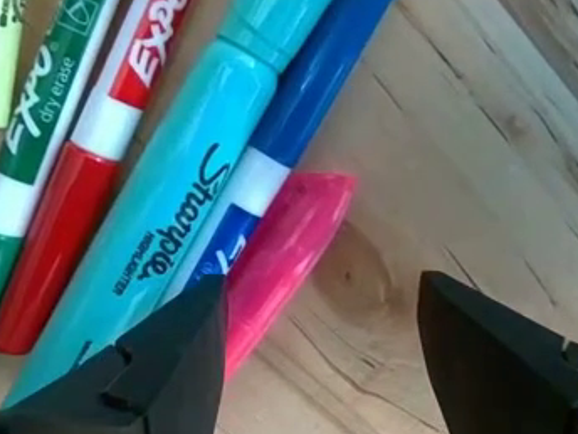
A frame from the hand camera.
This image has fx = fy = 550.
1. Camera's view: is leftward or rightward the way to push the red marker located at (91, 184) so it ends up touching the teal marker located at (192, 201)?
Rightward.
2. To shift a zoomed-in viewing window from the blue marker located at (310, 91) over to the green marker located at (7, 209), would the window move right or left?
Left.
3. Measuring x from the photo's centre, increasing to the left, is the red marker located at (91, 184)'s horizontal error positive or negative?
Positive.
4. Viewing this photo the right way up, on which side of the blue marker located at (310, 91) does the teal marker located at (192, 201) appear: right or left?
Left.
